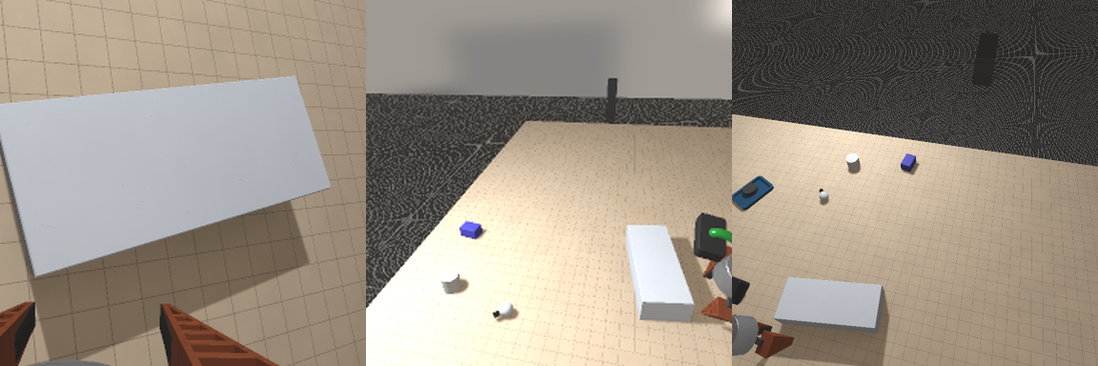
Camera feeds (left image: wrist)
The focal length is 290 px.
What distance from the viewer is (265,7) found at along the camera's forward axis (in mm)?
363

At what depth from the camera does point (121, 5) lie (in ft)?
0.866

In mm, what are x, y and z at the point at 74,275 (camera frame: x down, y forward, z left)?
(66, 187, 76)

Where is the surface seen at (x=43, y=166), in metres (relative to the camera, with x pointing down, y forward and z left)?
(-0.008, 0.144, 0.075)

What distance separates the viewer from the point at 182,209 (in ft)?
0.602

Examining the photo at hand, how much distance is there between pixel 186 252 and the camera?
0.240m

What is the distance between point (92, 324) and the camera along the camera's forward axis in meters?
0.186

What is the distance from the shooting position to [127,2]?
0.881 ft

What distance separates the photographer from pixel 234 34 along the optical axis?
1.077ft

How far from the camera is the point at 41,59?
213 mm

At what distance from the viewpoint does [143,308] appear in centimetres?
20.9

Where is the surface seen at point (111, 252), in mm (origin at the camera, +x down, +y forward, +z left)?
(39, 153, 40)
